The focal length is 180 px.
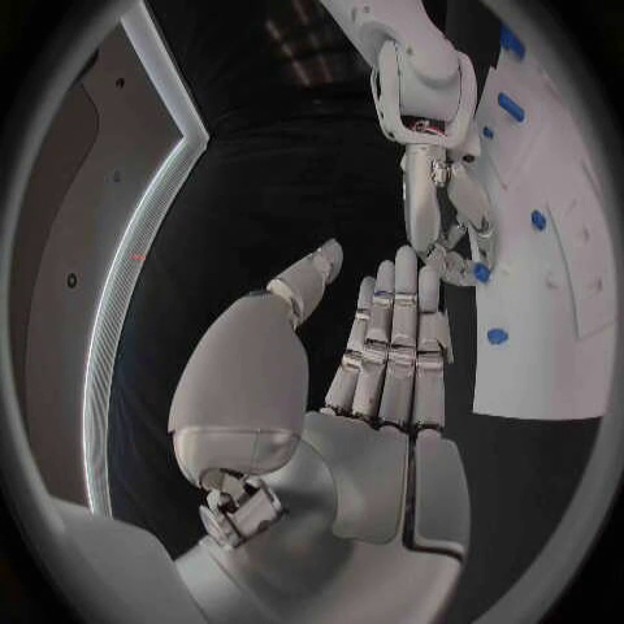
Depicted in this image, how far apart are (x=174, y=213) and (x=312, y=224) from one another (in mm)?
926

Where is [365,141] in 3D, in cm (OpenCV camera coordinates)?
(28.3, -76.4, 79.3)

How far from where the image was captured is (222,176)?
34.38 inches

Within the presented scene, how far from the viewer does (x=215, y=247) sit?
2.383 ft

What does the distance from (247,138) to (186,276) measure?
0.87 meters

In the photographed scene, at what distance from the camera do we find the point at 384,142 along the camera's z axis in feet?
2.55

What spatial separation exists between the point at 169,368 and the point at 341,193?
0.97 metres

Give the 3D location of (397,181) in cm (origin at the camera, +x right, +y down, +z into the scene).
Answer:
(37.9, -48.7, 68.9)

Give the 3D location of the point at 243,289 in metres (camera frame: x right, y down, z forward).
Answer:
(-0.272, -0.073, 0.652)

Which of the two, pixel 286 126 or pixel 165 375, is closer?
pixel 165 375

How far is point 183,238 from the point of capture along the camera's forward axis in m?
0.78

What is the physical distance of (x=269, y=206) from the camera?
74.5 centimetres

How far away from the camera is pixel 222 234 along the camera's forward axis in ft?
2.43

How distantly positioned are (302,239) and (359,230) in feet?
0.73

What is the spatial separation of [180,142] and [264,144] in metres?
0.68

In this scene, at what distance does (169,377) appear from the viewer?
60.1 centimetres

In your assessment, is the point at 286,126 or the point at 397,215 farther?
the point at 286,126

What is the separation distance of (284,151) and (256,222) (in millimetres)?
439

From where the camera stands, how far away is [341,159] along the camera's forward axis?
770 mm

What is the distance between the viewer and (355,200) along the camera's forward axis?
0.69m
